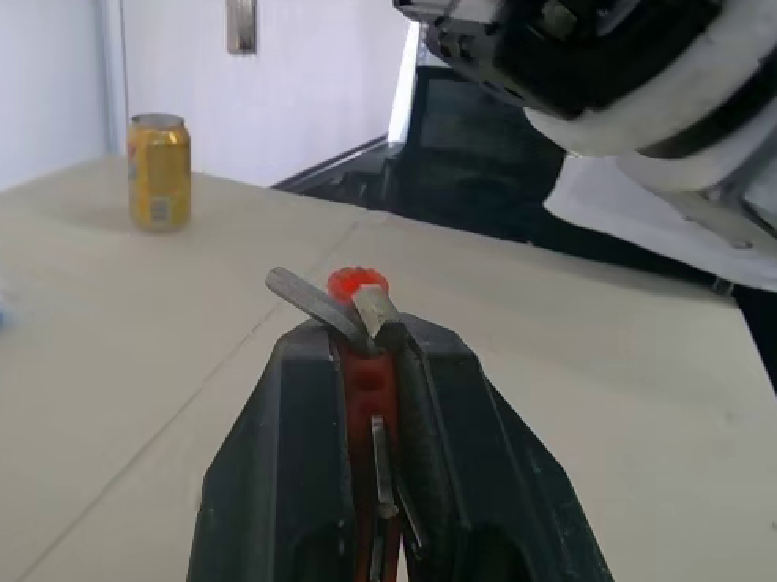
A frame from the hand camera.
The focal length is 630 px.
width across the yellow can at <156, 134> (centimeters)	6.2
